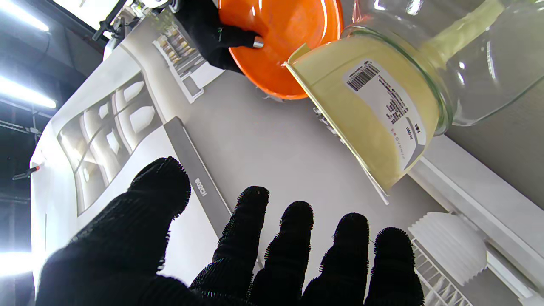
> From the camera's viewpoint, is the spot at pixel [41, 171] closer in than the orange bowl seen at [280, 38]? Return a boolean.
false
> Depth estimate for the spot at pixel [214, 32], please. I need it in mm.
Depth: 296 mm.
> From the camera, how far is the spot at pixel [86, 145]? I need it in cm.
Roughly 74.0 cm from the viewpoint.
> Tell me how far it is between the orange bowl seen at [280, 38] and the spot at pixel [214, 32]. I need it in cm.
Best guess: 9.2 cm.
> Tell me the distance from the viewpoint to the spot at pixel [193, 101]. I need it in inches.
Roughly 25.6 in.
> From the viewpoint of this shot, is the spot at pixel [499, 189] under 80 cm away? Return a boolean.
true
